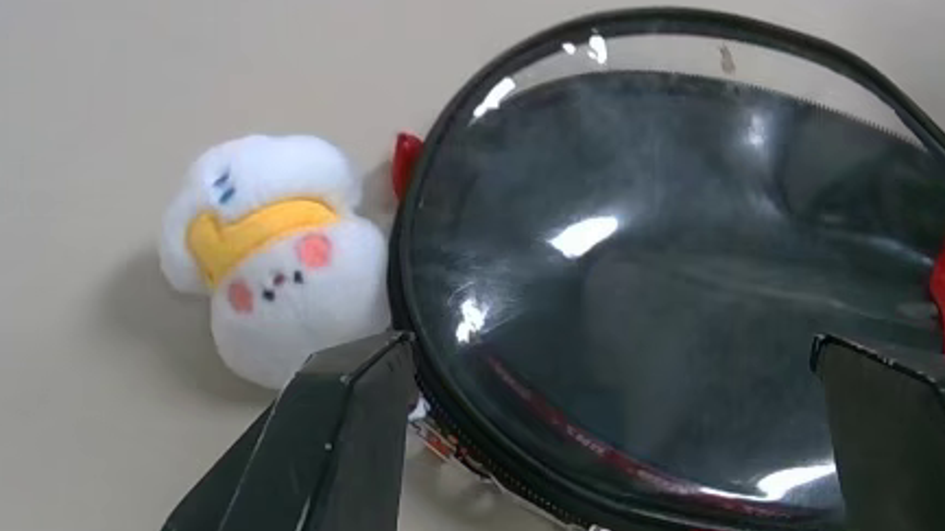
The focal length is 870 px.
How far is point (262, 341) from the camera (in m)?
0.200
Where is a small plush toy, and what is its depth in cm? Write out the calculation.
Position in the image: (278, 252)
Opposite edges: (201, 294), (358, 204)
Apparent span = √((358 − 201)² + (294 − 204)²) = 181 px
Actual span ≈ 4.4 cm
Depth = focal length × actual span / apparent span = 870 × 4.4 / 181 = 21.1 cm
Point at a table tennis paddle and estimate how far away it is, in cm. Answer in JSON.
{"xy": [688, 309], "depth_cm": 22.8}
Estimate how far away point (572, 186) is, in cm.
24.1
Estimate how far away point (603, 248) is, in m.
0.235
